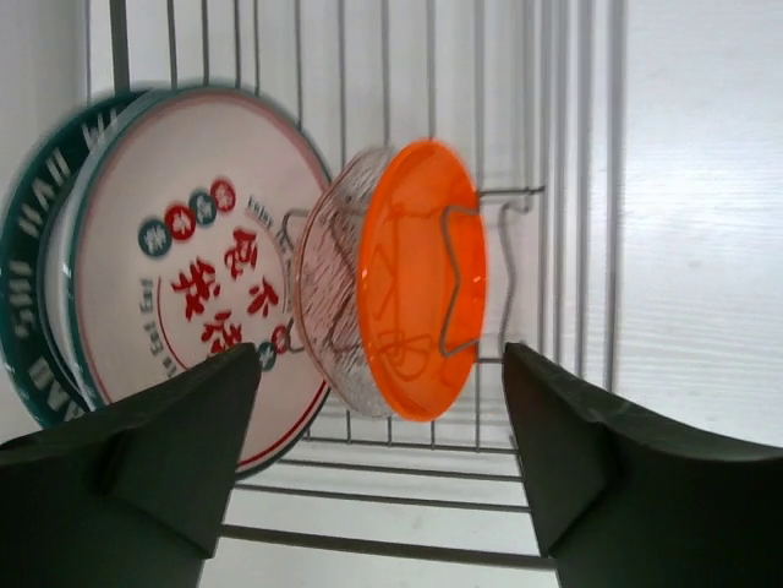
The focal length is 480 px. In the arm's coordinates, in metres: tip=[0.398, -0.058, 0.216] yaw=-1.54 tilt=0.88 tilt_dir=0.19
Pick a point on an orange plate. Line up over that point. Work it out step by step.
Orange plate: at (406, 278)
Going straight down, the gripper lands at: (415, 329)
Error right in the picture ≈ -0.003 m
Error up in the picture ≈ 0.025 m
Picture right, in the arm's axes = (cos(yaw), sin(yaw)) = (cos(-1.54), sin(-1.54)) = (0.031, -1.000)
Picture up, in the arm's axes = (-sin(yaw), cos(yaw)) = (1.000, 0.031)
Move = error right × picture right + error up × picture up = -0.003 × (0.031, -1.000) + 0.025 × (1.000, 0.031) = (0.025, 0.004) m
Goal = tip + move = (0.398, -0.058) + (0.025, 0.004) = (0.423, -0.054) m
Length of the move = √(0.025² + 0.004²) = 0.025 m
Lined up before the move (within 0.02 m)? 0.025 ≥ 0.02, so no
